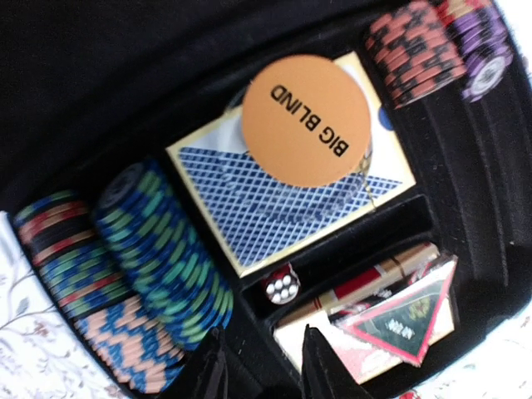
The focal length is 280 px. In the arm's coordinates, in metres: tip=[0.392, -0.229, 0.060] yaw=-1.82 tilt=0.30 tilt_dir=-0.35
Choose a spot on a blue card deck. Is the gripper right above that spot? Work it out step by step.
Blue card deck: pixel (274, 208)
Going straight down, the gripper lands at: (262, 295)
Offset right in the image ≈ 0.005 m
Offset up in the image ≈ 0.044 m
Image right, in the arm's axes = (cos(yaw), sin(yaw)) = (cos(-1.82), sin(-1.82)) = (-0.247, -0.969)
Image up, in the arm's axes = (-sin(yaw), cos(yaw)) = (0.969, -0.247)
Move = offset right * image right + offset up * image up = 0.005 * (-0.247, -0.969) + 0.044 * (0.969, -0.247) = (0.041, -0.016) m
New position = tip + move = (0.392, -0.229) + (0.041, -0.016) = (0.433, -0.245) m
Length of the move = sqrt(0.041^2 + (-0.016)^2) = 0.044 m
Lined up (within 0.02 m)? 0.044 >= 0.02, so no
